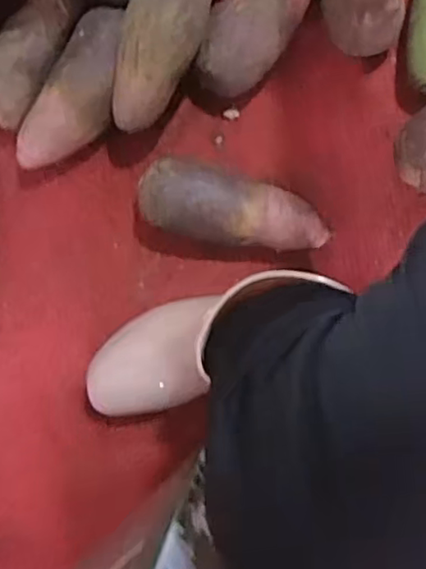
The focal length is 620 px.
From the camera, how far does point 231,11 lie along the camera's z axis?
22.75 inches

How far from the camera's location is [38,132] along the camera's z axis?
58.5 centimetres

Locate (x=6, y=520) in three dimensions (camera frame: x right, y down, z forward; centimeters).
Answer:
(-18.7, 21.2, 62.8)

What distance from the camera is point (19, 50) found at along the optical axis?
594 mm

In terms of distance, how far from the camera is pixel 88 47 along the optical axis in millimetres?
578

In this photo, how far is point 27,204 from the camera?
0.64m

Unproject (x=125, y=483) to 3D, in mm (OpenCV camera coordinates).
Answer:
(-80, 184, 633)

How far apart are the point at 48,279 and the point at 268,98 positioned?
29.3 cm

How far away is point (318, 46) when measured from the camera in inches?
24.71

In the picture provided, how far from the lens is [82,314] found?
2.116 ft

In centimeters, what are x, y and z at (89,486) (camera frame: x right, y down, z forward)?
(-11.4, 18.5, 62.9)

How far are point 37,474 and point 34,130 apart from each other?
0.32 metres

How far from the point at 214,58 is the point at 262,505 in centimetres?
45.9

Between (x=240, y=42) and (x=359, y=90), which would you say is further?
(x=359, y=90)

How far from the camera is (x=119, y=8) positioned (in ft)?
1.99

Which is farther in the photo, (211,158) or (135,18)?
(211,158)

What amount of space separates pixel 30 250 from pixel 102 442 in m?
0.20

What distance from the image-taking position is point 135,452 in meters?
0.64

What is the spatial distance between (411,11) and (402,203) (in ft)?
0.64

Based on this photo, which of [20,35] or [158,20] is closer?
[158,20]

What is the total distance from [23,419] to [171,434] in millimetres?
142
